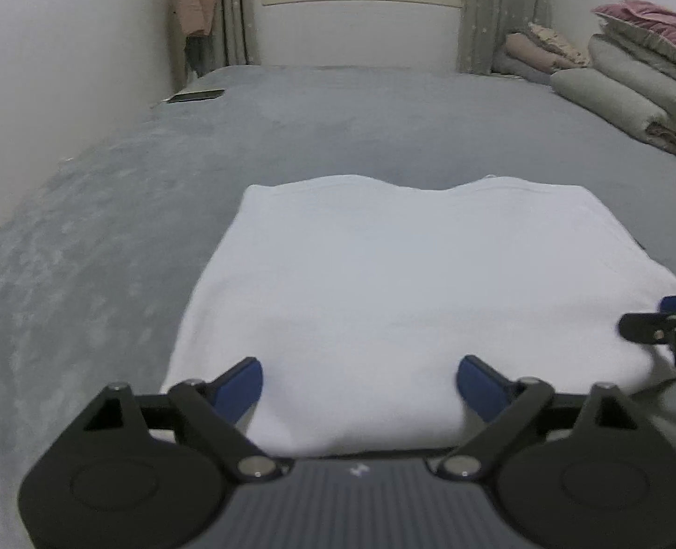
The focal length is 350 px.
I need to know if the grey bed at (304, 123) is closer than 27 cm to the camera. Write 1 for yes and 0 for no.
0

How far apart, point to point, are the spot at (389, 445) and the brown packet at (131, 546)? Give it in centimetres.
Not in this picture

